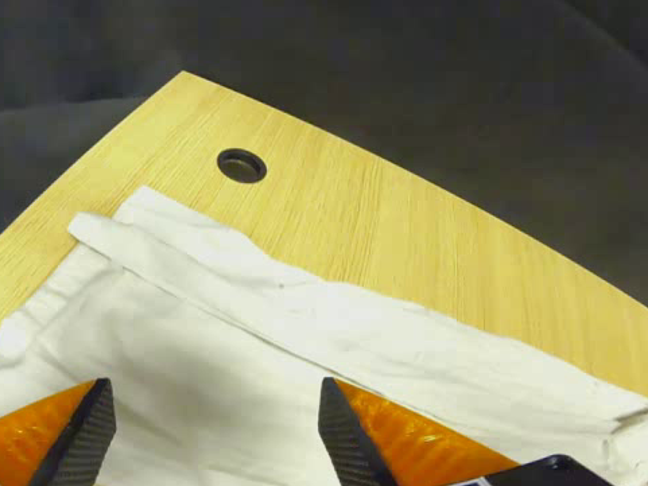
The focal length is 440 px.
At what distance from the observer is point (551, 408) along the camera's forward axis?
1.298 feet

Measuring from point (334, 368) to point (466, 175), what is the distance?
35.2cm

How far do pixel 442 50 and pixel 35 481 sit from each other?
1.576ft

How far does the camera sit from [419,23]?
37.9 centimetres

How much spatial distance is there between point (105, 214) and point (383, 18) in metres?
0.351

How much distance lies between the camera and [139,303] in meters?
0.301

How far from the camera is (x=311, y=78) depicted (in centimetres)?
47.2

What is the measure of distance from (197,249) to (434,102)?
1.056 feet

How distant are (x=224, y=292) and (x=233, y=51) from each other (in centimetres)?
32.2

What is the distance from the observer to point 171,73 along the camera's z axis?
484 millimetres

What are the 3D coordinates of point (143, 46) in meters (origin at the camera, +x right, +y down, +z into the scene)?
(-0.209, -0.273, 0.438)

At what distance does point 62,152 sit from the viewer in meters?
0.495

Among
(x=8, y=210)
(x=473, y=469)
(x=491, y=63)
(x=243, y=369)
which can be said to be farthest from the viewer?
(x=8, y=210)

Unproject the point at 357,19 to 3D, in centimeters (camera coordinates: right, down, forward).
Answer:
(4.8, -25.6, 38.9)

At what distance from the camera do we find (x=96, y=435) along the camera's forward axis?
11.0cm

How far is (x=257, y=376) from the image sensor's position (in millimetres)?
298

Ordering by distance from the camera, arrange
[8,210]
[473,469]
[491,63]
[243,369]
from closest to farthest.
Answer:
[473,469]
[243,369]
[491,63]
[8,210]

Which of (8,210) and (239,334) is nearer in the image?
(239,334)

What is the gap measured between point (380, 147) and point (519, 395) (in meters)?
0.376

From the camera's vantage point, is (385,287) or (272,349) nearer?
(272,349)

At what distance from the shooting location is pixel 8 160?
458mm

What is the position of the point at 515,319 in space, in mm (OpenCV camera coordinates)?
(236, 106, 482)

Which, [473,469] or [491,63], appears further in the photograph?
[491,63]
